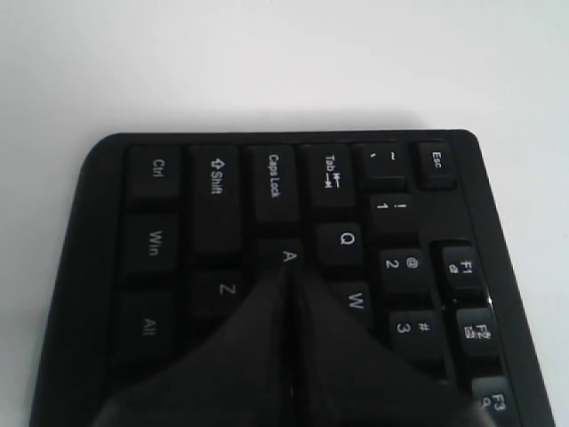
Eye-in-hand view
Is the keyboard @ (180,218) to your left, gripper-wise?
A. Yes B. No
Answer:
A. Yes
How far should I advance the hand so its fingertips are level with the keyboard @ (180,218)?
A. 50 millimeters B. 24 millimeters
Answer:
B. 24 millimeters
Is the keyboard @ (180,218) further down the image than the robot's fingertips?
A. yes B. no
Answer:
B. no
